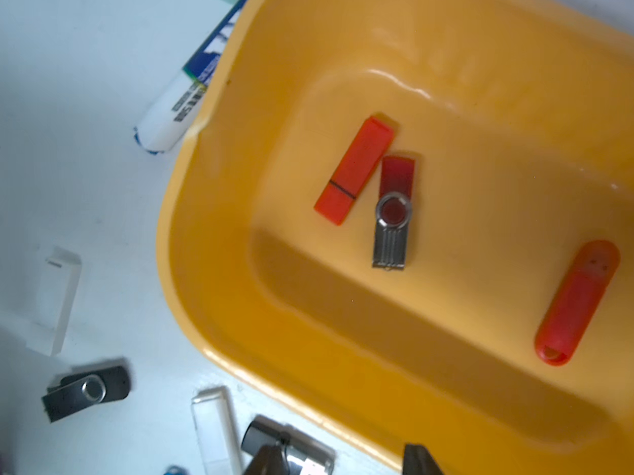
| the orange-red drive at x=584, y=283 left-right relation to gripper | right |
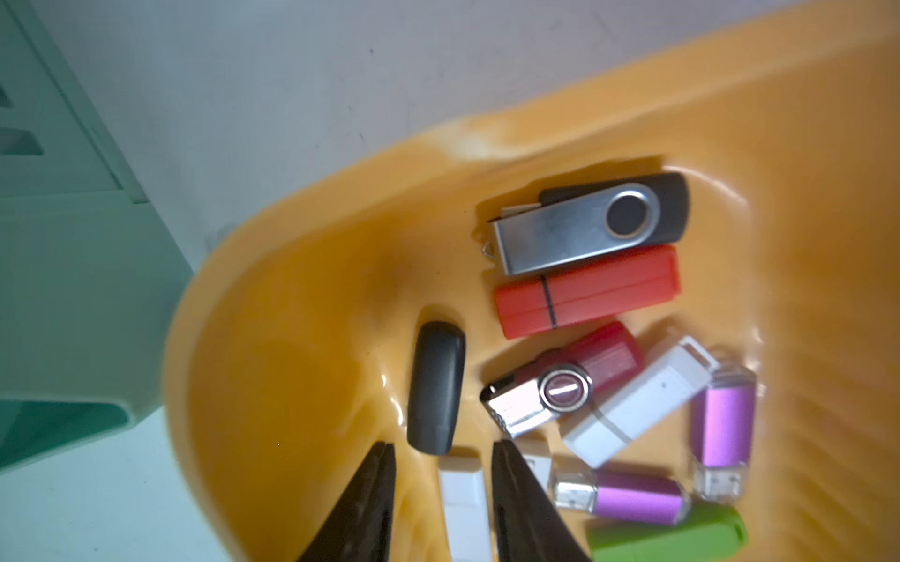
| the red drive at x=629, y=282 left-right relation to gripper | right |
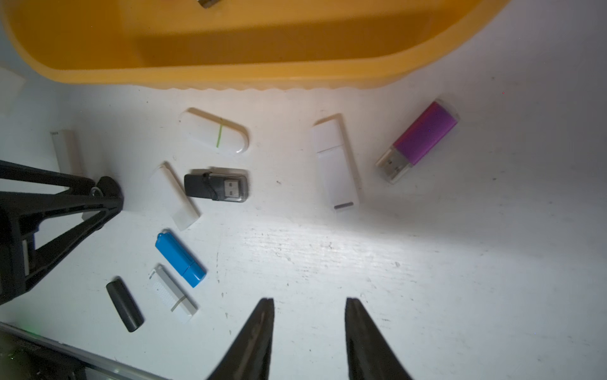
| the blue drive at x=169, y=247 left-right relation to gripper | left |
